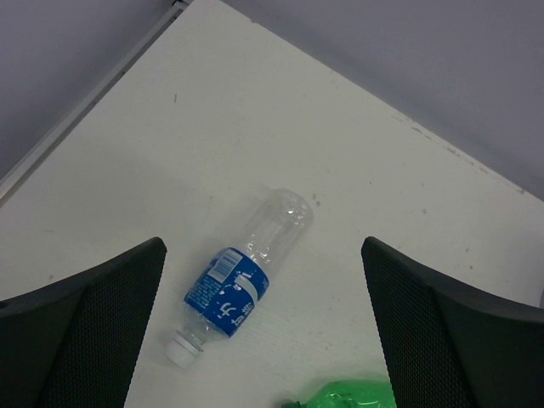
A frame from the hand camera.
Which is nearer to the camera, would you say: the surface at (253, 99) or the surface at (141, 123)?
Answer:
the surface at (141, 123)
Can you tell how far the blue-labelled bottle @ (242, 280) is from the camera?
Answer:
32.0cm
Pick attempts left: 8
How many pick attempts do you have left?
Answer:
I have 8 pick attempts left.
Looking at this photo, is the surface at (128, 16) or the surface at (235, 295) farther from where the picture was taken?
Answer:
the surface at (128, 16)
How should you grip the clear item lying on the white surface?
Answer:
I should close on it gently across its narrow side, since thin plastic can crumple or slip.
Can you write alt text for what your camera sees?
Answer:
Two plastic bottles, one clear and one green, lie on a scuffed white surface between dark gripper fingers.
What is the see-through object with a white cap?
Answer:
A clear plastic bottle
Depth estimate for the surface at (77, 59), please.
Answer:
40.8cm
